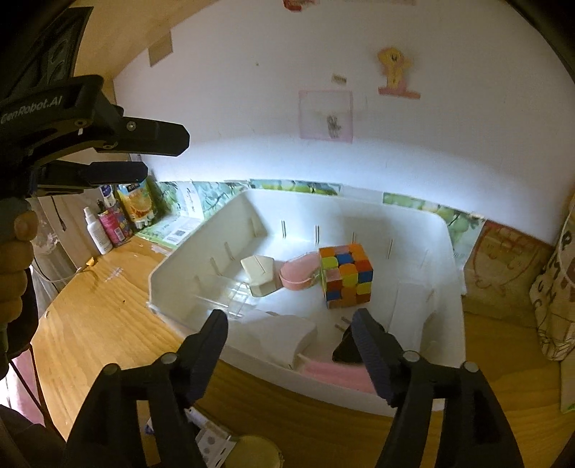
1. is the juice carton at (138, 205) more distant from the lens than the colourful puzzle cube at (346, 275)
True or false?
True
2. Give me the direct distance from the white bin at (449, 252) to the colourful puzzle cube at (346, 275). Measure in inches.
4.7 inches
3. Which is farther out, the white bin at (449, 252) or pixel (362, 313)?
The white bin at (449, 252)
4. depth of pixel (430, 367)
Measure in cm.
6.5 centimetres
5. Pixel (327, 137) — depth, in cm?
25.9 centimetres
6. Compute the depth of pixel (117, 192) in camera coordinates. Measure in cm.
41.3 centimetres
